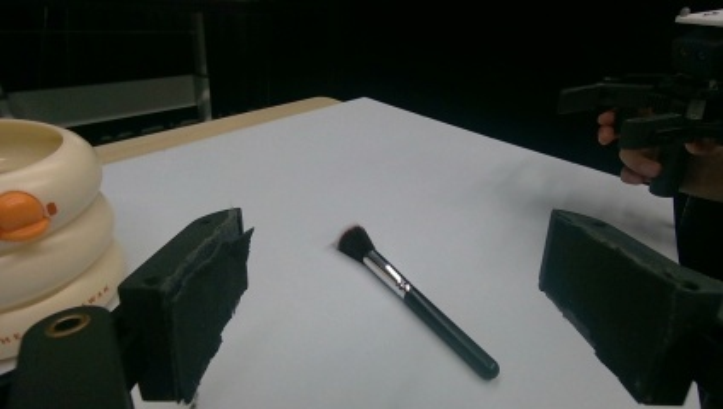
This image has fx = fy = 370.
At what distance from the camera does the spot at pixel x=132, y=212 appear, in cm? A rough figure will do. Just the number.
32
Could you estimate how far the spot at pixel x=302, y=341 is from the camera, in cm? A rough figure will do. Just the number.
23
What's the depth to the spot at pixel x=69, y=28, in cm? A rough figure will do. Just the number.
144
What distance is there between the spot at pixel x=171, y=215 and the spot at pixel x=69, y=28, in cm? A rough figure will do. Just the number.
165
